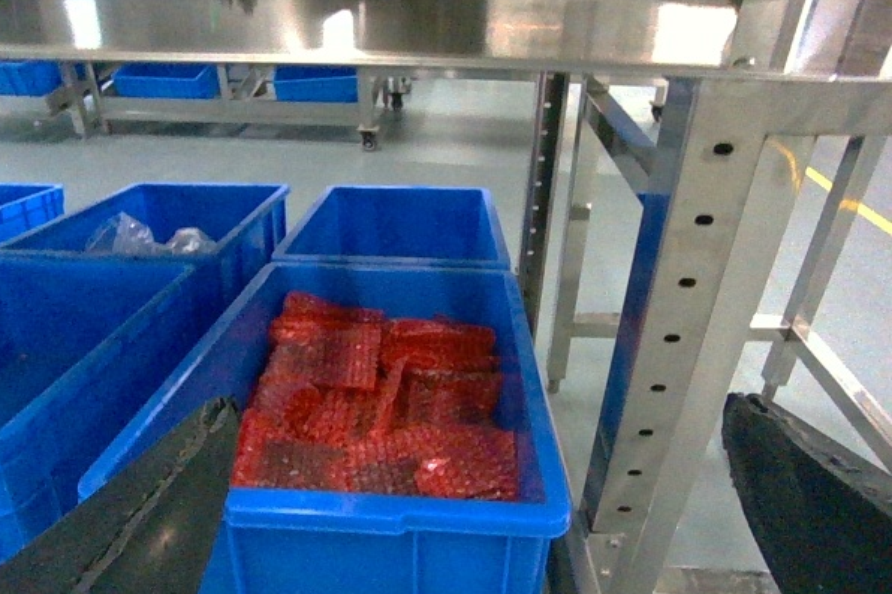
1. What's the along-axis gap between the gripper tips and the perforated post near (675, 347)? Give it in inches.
11.7 inches
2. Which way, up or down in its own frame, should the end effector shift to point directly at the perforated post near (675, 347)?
Down
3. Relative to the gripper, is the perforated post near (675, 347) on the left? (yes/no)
No
